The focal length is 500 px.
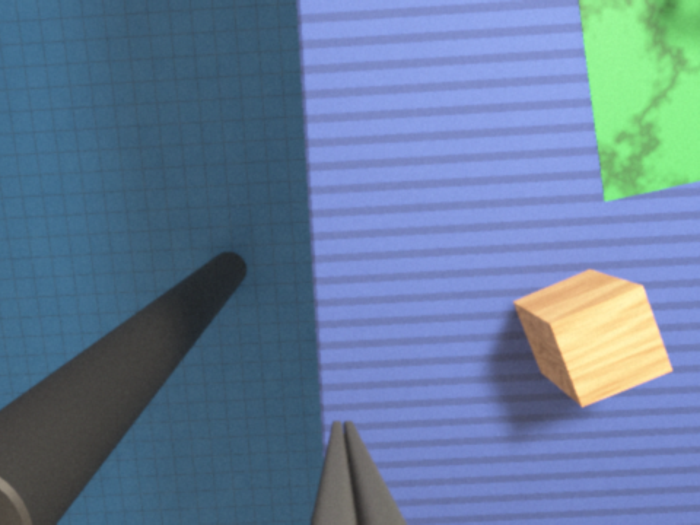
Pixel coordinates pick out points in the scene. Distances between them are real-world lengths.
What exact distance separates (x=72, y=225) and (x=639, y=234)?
1.214 meters

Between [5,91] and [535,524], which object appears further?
[5,91]

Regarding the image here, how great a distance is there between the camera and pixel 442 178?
29.2cm

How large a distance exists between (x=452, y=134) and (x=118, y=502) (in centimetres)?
140.3

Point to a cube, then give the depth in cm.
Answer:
(594,336), 26.1 cm

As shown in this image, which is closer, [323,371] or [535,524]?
[323,371]

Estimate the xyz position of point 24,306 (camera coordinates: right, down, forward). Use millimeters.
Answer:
(-815, 111, 1196)

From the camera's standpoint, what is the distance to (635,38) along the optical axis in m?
0.286

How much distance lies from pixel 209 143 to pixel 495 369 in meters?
1.014

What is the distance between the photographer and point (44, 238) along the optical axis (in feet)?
3.850

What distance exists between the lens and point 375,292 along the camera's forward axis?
0.983 feet

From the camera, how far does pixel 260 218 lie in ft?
3.941

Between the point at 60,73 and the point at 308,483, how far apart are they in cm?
118.5

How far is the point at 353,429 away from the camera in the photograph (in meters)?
0.150

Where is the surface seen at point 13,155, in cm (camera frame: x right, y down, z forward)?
(-80.2, -25.6, 113.9)

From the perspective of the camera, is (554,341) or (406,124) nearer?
(554,341)

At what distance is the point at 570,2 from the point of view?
0.924 ft

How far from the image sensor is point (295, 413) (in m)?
1.284
